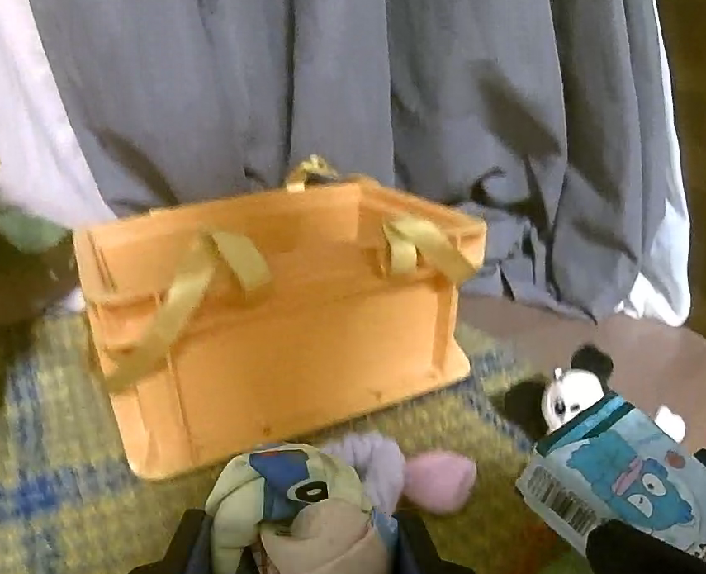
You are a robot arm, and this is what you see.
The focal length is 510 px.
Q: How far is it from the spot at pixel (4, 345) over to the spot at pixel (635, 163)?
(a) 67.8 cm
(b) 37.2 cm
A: a
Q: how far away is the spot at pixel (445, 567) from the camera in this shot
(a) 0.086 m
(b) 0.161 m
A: a
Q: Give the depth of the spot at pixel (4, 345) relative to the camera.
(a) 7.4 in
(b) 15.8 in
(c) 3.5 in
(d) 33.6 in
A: b
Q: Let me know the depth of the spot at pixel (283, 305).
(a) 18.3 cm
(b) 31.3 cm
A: b
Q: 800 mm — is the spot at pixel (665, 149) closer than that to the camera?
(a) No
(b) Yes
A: b
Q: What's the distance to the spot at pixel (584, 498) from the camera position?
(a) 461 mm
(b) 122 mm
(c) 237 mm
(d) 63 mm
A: b
